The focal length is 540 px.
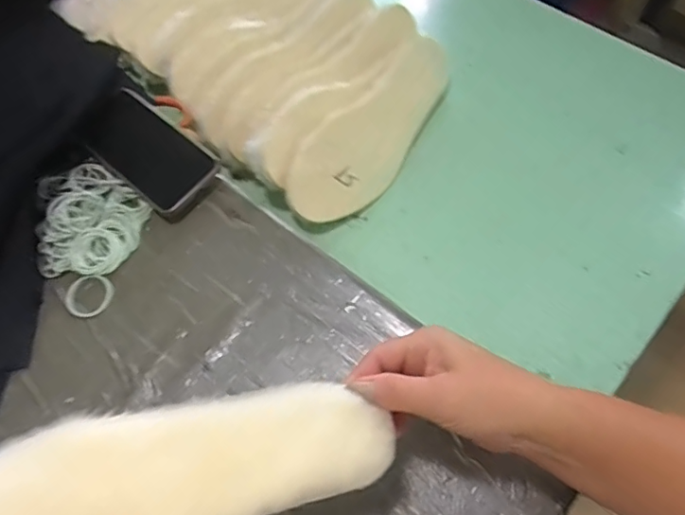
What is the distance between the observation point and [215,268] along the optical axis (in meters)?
0.505

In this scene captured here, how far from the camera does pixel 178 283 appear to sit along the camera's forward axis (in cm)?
50.1

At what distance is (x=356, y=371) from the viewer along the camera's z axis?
361 millimetres

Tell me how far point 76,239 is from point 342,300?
268mm

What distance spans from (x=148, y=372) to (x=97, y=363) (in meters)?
0.047

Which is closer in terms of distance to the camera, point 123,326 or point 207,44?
point 123,326

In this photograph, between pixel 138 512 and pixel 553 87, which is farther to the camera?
pixel 553 87

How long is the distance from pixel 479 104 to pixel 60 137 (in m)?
0.447

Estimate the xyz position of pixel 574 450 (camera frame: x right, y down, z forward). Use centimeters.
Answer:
(14.2, 11.7, 33.0)

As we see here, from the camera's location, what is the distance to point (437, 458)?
1.359 ft

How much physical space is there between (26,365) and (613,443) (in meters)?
0.469

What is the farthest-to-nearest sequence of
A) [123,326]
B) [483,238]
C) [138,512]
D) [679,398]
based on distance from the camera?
[679,398], [483,238], [123,326], [138,512]

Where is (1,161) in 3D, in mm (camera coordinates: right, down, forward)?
(-332, -94, 529)

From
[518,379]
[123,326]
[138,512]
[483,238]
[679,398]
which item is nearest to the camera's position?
[138,512]

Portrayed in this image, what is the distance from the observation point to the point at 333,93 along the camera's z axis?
0.577 metres

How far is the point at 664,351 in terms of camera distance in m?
1.229

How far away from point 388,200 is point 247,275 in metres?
0.179

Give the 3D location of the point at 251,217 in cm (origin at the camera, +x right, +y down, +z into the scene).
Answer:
(-8.8, -3.9, 52.4)

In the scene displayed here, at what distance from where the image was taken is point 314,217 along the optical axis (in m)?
0.555

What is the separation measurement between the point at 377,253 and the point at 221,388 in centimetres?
20.5

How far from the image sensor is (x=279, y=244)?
509 mm

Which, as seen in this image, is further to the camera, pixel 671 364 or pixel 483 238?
pixel 671 364

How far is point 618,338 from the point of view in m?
0.500
